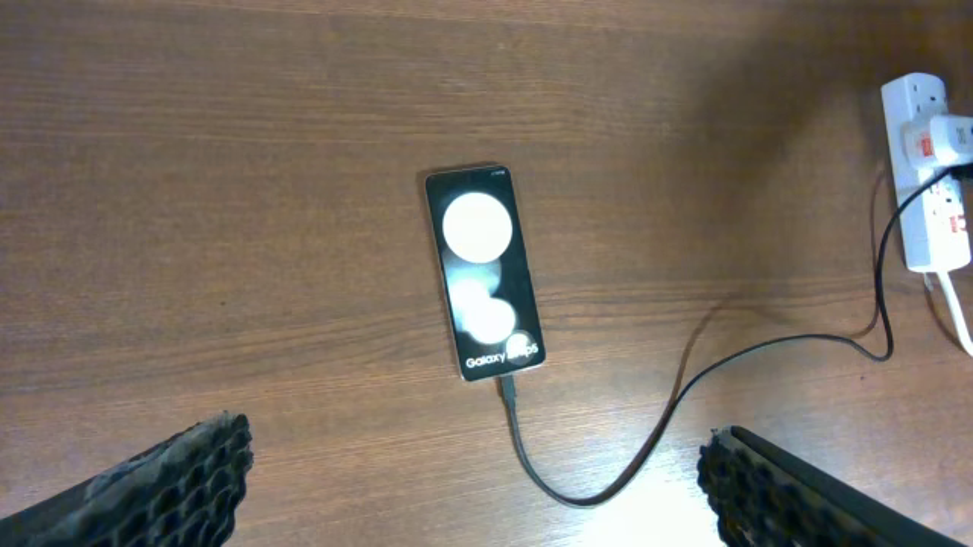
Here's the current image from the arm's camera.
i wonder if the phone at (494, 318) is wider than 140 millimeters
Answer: No
